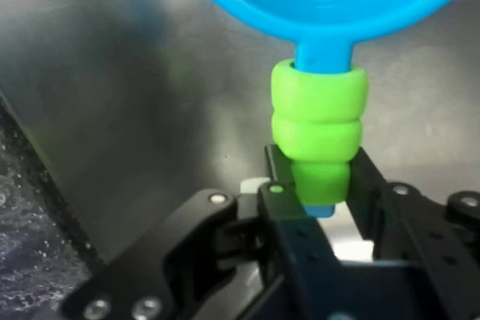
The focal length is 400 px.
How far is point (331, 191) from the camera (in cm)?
15.7
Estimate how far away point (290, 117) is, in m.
0.152
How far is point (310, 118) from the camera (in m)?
0.149
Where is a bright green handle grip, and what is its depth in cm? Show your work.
Position in the image: (317, 100)
Endpoints: (272, 129), (361, 139)
Size in pixels = sqrt((361 - 272)^2 + (139 - 129)^2) = 90 px
Physical size: about 3.4 cm
Distance = focal length * physical size / size in pixels = 400 * 3.4 / 90 = 15.1 cm
